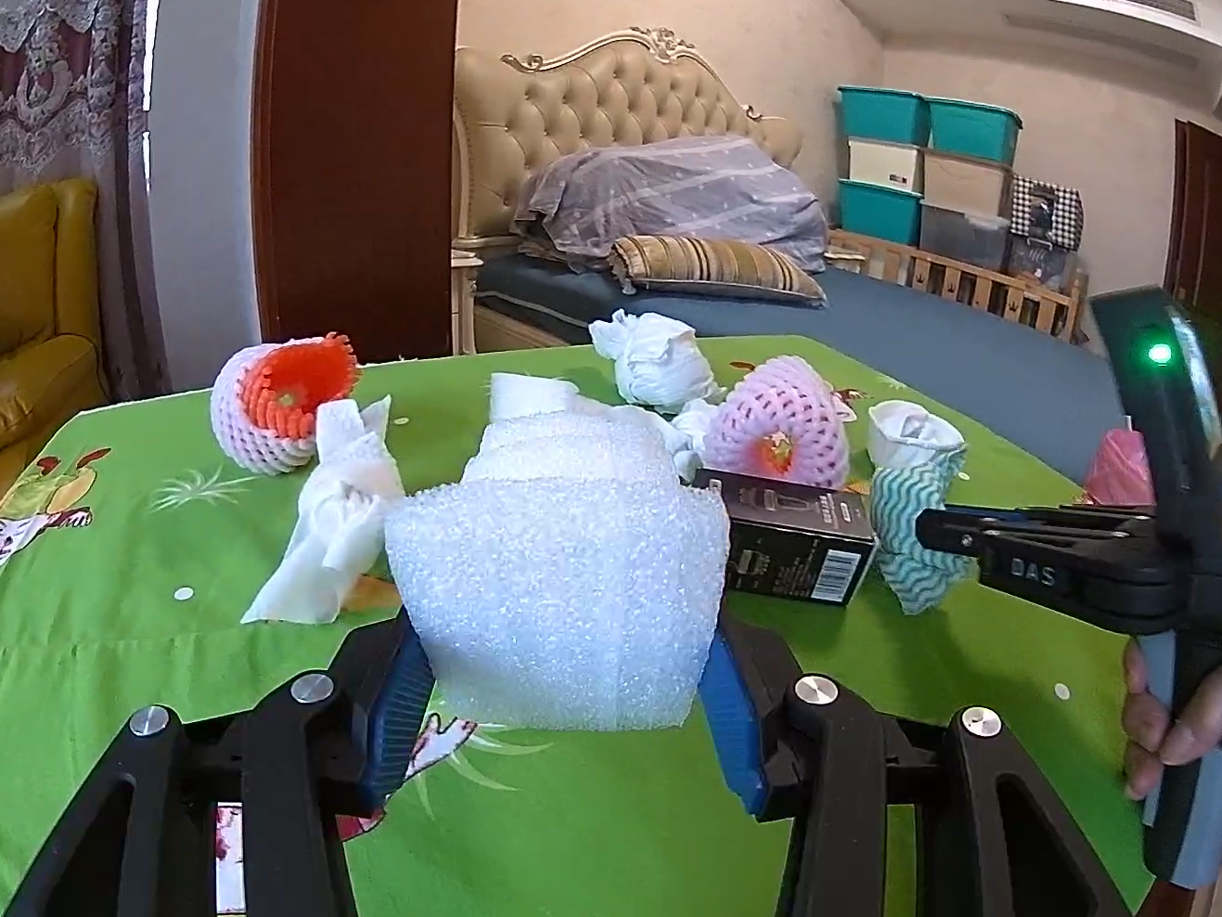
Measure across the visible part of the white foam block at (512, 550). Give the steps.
True span: about 5.9 cm
Opposite edges: (384, 534), (723, 577)
Span in pixels = sqrt((723 - 384)^2 + (577 - 534)^2) = 342 px
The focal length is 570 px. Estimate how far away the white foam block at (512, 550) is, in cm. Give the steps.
Depth = focal length * true span / span in pixels = 570 * 5.9 / 342 = 9.8 cm
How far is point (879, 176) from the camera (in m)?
2.904
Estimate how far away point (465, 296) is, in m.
1.731
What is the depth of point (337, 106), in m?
0.599
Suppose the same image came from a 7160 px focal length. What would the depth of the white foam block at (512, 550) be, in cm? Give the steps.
Depth = focal length * true span / span in pixels = 7160 * 5.9 / 342 = 123.5 cm
